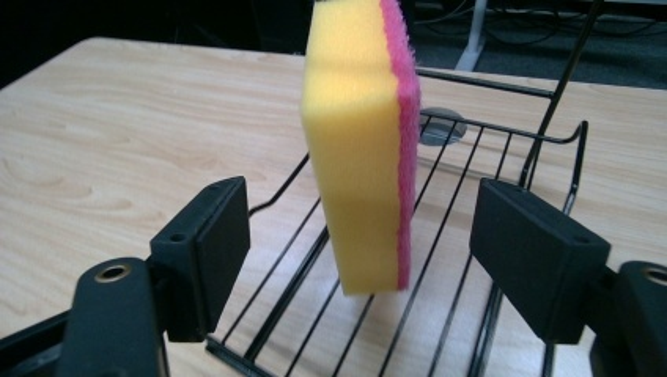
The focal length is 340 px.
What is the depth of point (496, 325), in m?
0.177
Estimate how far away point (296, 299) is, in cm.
20.3
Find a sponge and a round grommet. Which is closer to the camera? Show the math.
Sponge: at (362, 148), depth ≈ 9.0 cm
Round grommet: at (439, 131), depth ≈ 27.7 cm
Compare the depths: 9.0 < 27.7
Closer: sponge
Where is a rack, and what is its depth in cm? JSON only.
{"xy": [501, 87], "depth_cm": 22.4}
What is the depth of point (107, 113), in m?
0.373
